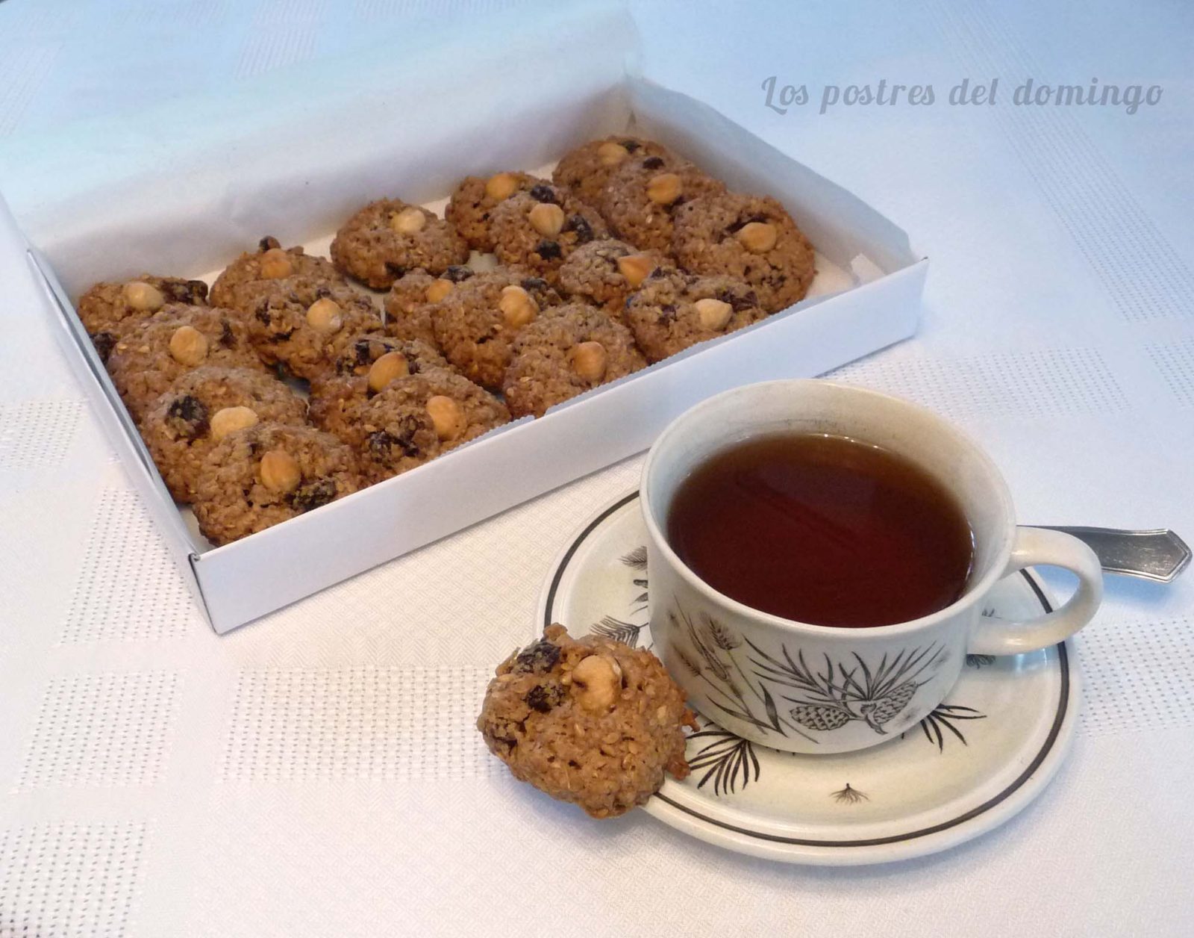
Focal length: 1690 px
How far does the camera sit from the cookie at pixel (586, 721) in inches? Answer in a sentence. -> I'd say 17.3 in.
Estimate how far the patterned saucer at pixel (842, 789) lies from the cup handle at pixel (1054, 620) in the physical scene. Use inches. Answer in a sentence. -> That's roughly 2.9 in.
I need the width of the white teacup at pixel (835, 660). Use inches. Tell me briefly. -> Roughly 3.8 in.
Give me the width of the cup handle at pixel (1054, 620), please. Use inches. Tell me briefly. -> Close to 1.0 in.
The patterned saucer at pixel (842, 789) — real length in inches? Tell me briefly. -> Roughly 5.5 in at its longest.
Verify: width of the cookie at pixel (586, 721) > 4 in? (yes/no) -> No
